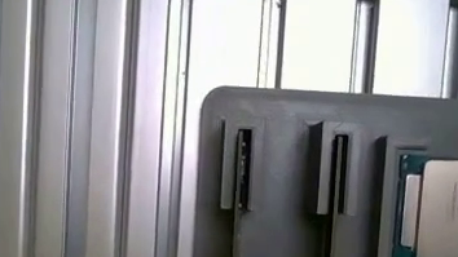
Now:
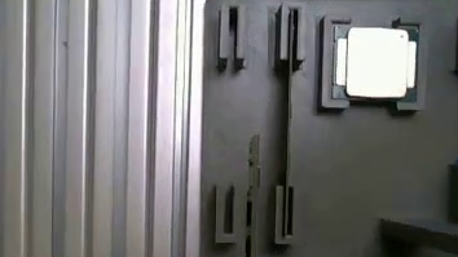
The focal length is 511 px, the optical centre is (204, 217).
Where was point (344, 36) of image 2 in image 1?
[417, 172]
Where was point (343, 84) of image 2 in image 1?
[411, 245]
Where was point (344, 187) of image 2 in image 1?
out of view
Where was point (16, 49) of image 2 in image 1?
out of view
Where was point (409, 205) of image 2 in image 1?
out of view
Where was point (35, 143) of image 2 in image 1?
out of view
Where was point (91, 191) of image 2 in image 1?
out of view
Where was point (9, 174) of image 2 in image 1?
out of view
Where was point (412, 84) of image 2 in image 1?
out of view
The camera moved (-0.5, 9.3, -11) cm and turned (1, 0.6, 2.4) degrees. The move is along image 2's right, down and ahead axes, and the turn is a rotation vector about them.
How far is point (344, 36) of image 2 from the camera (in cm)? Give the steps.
Match in image 1: (417, 172)
Lens distortion: small
Corrected for the turn = (417, 172) rotated by (-1, -0.6, -2.4) degrees = (409, 172)
Shift in y = 172 - 36 = 136 px
Pixels from centre = 172 - 217 = -45 px
Depth = (focal length * move down - pixels from centre * move ahead) / shift = (511 * 9.3 - (-45) * (-11)) / 136 = (4752.3 - 495) / 136 = 4257.3 / 136 = 31.3 cm
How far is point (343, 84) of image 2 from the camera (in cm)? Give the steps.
Match in image 1: (411, 245)
Lens distortion: small
Corrected for the turn = (411, 245) rotated by (-1, -0.6, -2.4) degrees = (406, 245)
Shift in y = 245 - 84 = 161 px
Pixels from centre = 245 - 217 = 28 px
Depth = (focal length * move down - pixels from centre * move ahead) / shift = (511 * 9.3 - 28 * (-11)) / 161 = (4752.3 - (-308)) / 161 = 5060.3 / 161 = 31.4 cm
